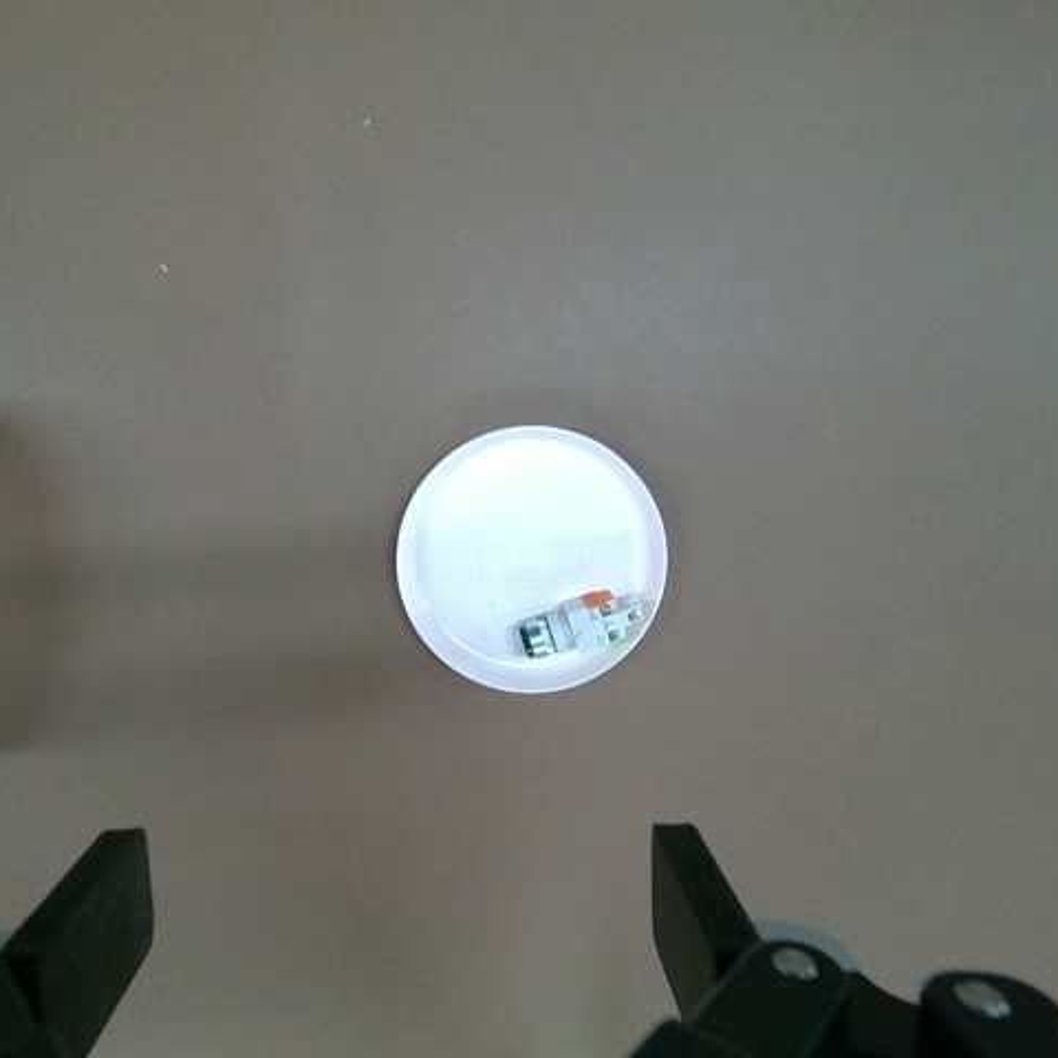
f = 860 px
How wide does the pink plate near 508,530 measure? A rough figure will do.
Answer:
19 cm
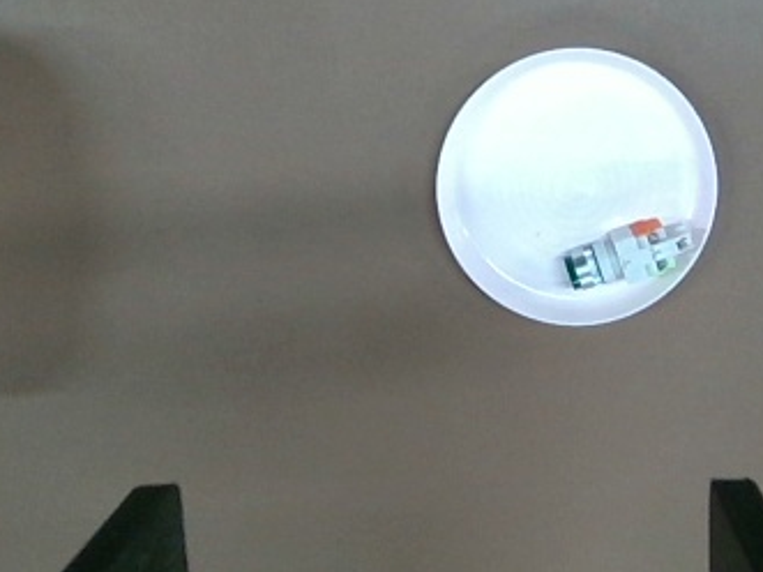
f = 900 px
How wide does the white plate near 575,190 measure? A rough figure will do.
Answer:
19 cm
